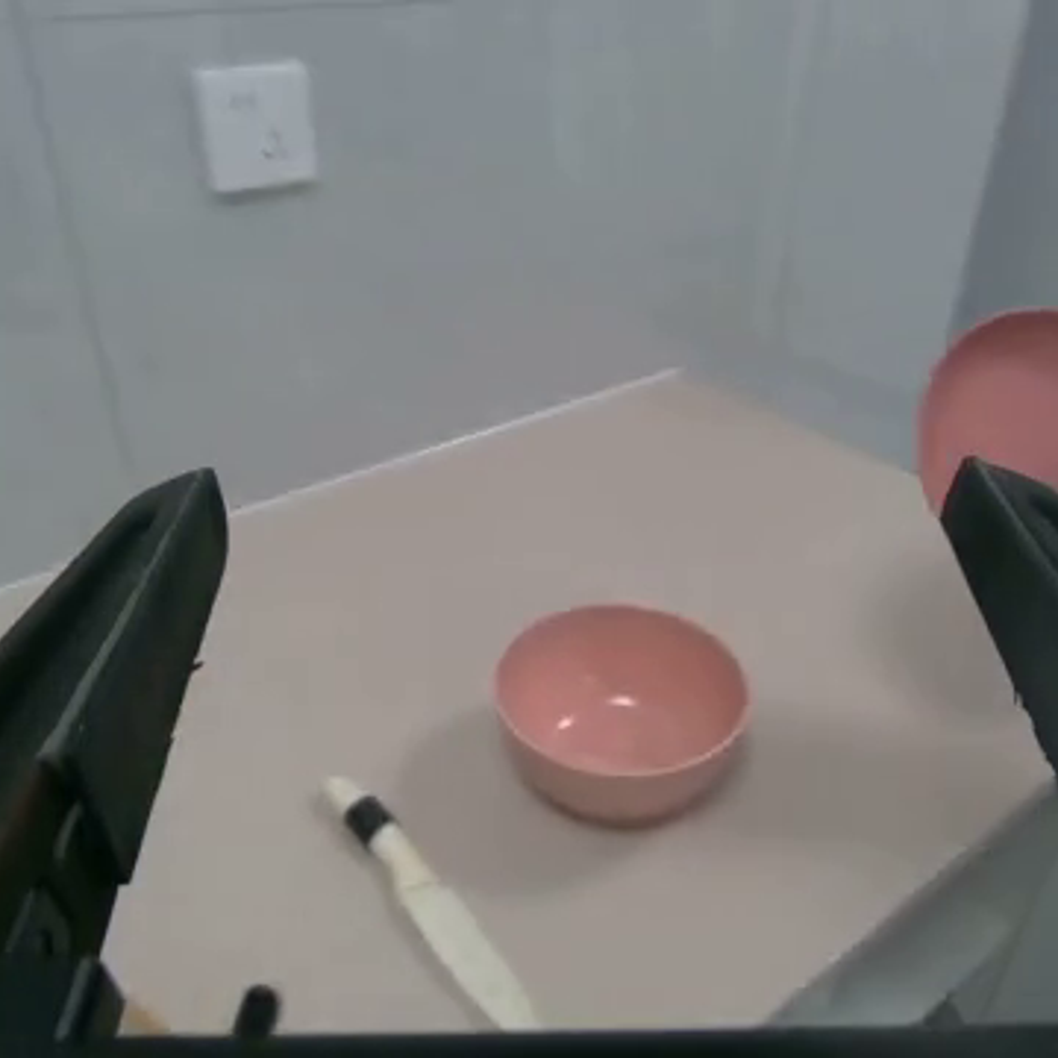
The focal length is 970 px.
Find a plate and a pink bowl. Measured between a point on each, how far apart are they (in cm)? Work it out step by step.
Plate: at (1053, 427), depth ~ 55.7 cm
Pink bowl: at (618, 706), depth ~ 62.6 cm
Offset across the image ~ 30.1 cm
Depth offset = 62.6 - 55.7 = 6.9 cm
Straight-line distance = sqrt(offset across the image**2 + depth offset**2) = sqrt(30.1**2 + 6.9**2) = 30.9 cm
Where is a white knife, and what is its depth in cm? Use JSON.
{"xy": [421, 900], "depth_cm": 50.1}
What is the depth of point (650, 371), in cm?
114.8
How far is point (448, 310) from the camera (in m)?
0.921
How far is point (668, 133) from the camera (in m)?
0.998
